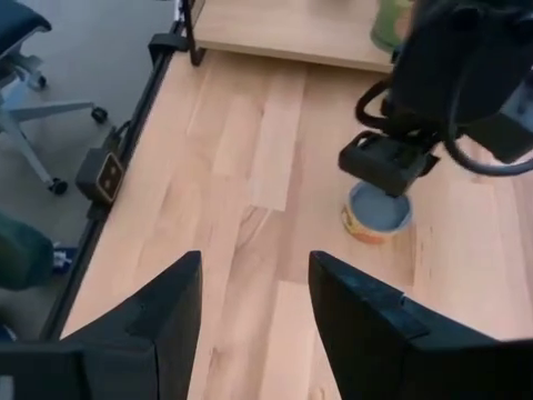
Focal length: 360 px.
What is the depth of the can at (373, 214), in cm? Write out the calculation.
Real size ≈ 6.3 cm
Opposite edges: (343, 205), (405, 225)
Size in pixels = √((405 - 343)² + (225 - 205)²) = 65 px
Depth = focal length × real size / size in pixels = 360 × 6.3 / 65 = 34.9 cm
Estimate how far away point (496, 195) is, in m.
0.408
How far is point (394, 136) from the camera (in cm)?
27.3
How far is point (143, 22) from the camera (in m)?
1.836
